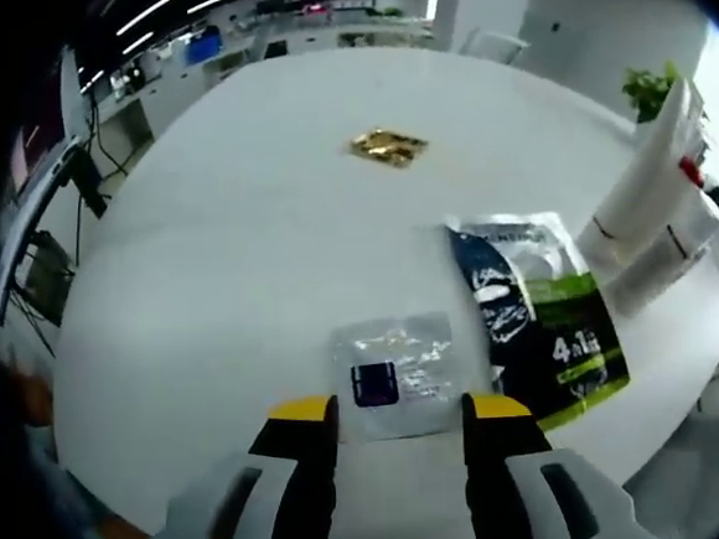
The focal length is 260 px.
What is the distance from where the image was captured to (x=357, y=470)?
101 mm

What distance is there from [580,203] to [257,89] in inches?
23.46

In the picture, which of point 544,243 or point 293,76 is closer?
point 544,243

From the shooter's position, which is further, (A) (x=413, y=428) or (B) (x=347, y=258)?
(B) (x=347, y=258)

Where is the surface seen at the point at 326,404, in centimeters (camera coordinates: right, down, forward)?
(-1.4, 5.3, 9.4)

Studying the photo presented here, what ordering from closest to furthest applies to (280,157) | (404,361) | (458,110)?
1. (404,361)
2. (280,157)
3. (458,110)

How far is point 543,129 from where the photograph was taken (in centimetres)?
31.2

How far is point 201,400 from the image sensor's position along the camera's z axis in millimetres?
121

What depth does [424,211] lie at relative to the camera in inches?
7.63

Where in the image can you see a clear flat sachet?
(396, 372)

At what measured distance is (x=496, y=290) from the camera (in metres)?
0.147

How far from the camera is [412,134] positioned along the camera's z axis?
0.265 m

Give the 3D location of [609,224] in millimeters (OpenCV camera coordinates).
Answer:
(190, -39, 131)

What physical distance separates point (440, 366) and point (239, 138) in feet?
1.122

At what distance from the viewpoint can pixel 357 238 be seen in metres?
0.180

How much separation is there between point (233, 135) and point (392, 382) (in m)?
0.352

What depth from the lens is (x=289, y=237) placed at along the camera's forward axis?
18.4cm

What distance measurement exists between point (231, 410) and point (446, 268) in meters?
0.159
